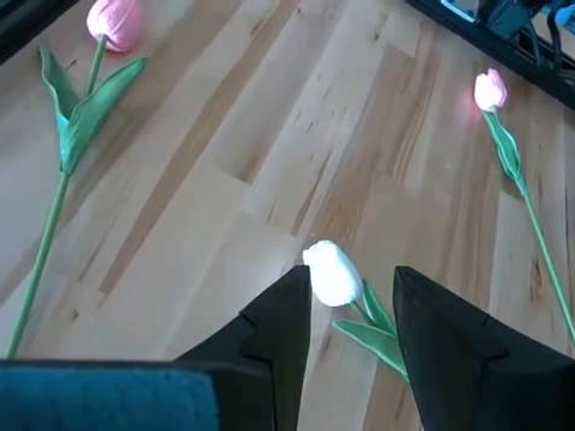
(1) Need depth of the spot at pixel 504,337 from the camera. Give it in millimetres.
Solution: About 62 millimetres.
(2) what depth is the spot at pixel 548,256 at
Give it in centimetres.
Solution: About 36.0 centimetres.
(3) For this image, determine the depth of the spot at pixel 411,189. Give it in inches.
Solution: About 13.5 inches.
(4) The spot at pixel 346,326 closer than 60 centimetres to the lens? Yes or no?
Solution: Yes.
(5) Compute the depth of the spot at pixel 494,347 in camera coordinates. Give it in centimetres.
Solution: About 5.9 centimetres.
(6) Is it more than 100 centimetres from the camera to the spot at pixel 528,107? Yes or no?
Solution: No.
